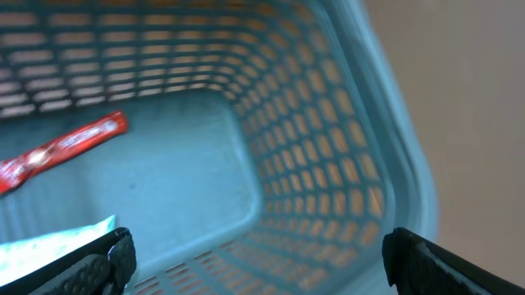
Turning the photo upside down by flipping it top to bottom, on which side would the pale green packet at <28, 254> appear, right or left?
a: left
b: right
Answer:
a
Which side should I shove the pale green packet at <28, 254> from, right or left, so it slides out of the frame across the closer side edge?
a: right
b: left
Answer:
a
